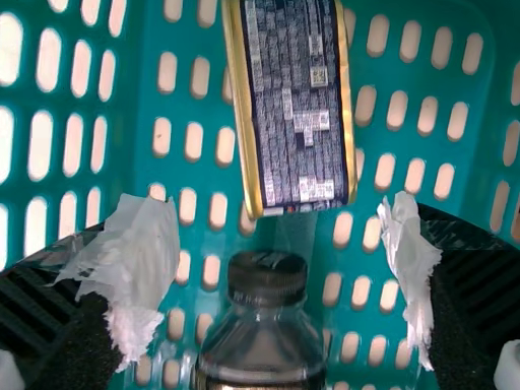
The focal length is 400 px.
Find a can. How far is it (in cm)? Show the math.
Pixel: (297, 98)
Edges: (235, 108), (349, 97)
Apparent span = √((349 - 235)² + (108 - 97)²) = 115 px
Actual span ≈ 4.9 cm
Distance from the camera = focal length · actual span / apparent span = 400 · 4.9 / 115 = 17.0 cm
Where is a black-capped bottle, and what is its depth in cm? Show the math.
Pixel: (260, 372)
Edges: (198, 356), (324, 356)
Apparent span = 324 - 198 = 126 px
Actual span ≈ 6.0 cm
Distance from the camera = focal length · actual span / apparent span = 400 · 6.0 / 126 = 19.0 cm
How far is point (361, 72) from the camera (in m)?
0.214
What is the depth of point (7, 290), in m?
0.087
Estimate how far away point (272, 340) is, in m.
0.183
